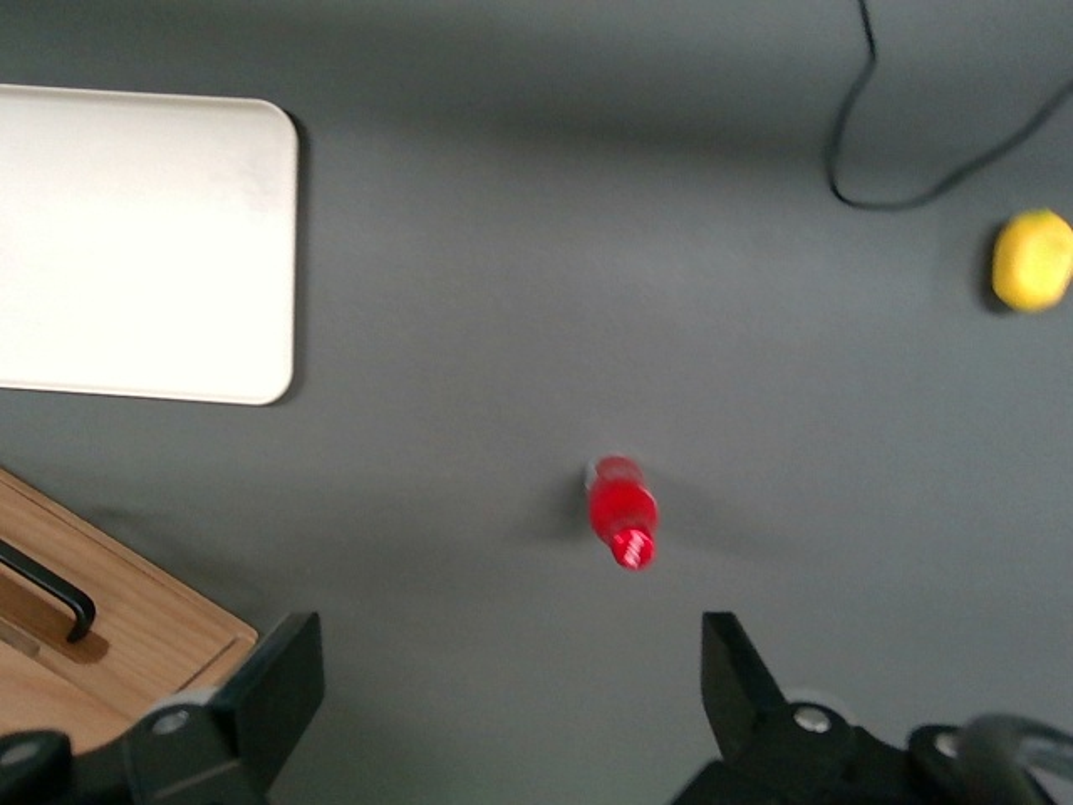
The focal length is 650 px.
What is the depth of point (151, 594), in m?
0.585
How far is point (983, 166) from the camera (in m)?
0.562
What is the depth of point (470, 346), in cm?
59.1
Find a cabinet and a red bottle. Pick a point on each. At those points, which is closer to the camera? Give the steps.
Cabinet: pixel (119, 629), depth ≈ 52.5 cm
Red bottle: pixel (621, 512), depth ≈ 45.8 cm
Depths: 45.8 < 52.5
Answer: red bottle
